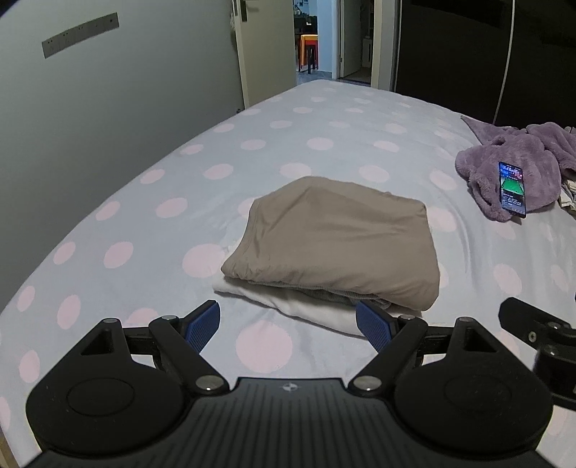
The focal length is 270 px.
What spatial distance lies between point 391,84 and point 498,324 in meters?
2.064

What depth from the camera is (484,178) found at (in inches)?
18.97

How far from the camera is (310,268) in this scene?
0.296 metres

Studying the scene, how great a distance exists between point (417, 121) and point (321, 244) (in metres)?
0.762

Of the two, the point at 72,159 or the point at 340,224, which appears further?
the point at 72,159

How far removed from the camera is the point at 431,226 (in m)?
0.462

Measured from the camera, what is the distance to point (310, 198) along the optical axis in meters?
0.378

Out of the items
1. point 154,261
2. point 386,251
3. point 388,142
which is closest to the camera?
point 386,251

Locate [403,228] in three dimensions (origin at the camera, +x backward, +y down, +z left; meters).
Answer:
(-0.324, -0.013, -0.145)

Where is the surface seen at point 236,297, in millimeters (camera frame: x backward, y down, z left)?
(-364, 82, 76)

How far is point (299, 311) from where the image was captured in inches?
13.12

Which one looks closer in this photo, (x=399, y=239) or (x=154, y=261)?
(x=399, y=239)

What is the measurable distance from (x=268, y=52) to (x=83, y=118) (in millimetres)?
1406

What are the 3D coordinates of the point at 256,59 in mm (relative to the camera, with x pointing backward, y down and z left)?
(-1601, -1284, 243)

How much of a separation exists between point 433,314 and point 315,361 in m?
0.187

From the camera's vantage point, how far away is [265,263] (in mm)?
318

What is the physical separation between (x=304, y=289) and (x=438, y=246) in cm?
27.0

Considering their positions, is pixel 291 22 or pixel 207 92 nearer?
pixel 207 92

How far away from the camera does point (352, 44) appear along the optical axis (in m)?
2.924

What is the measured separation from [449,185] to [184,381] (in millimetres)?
660

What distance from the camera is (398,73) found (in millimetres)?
1716

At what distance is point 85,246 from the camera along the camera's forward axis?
1.446 feet

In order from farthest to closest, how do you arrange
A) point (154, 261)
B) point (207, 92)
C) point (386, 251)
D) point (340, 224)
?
point (207, 92) → point (154, 261) → point (340, 224) → point (386, 251)
